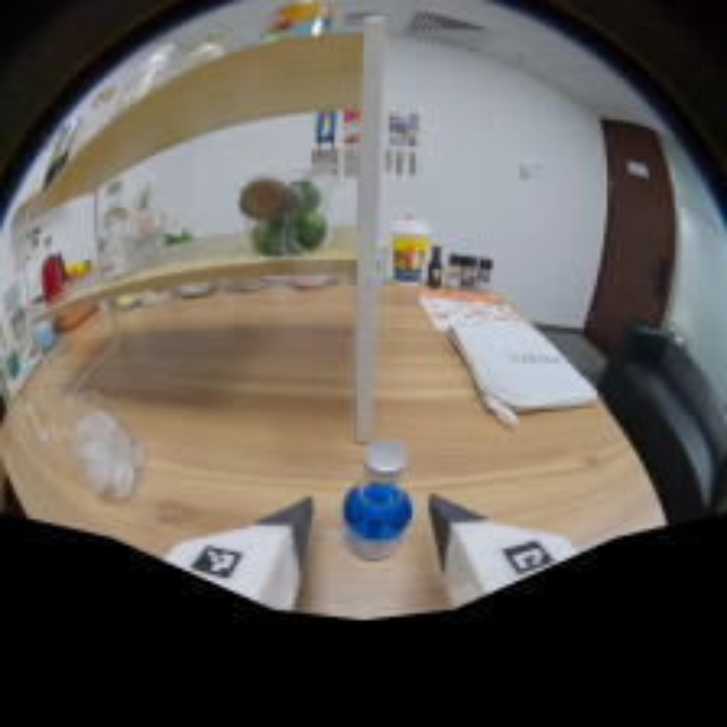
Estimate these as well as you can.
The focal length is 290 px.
How much is the distance from pixel x=199, y=209 to the white upright post near x=371, y=245 in mm? 2219 mm.
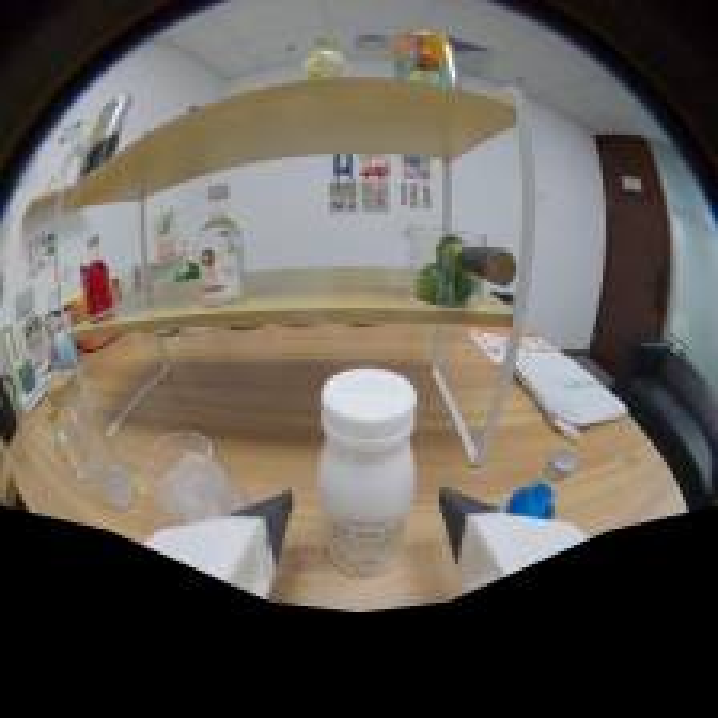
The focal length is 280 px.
How much is the distance from the two-tier white-framed shelf near x=322, y=306 to the white plastic bottle near x=367, y=472 in mm? 120 mm.
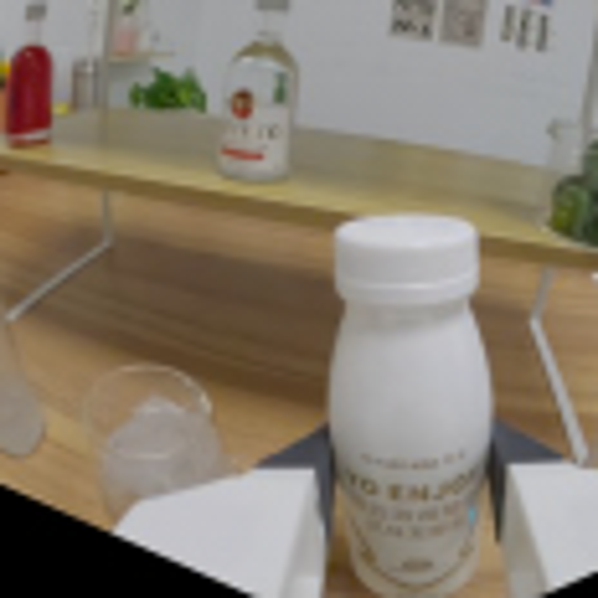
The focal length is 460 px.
How much is the distance from the green plant near x=167, y=95 to the labelled bottle near x=260, y=110 in mm? 1350 mm.
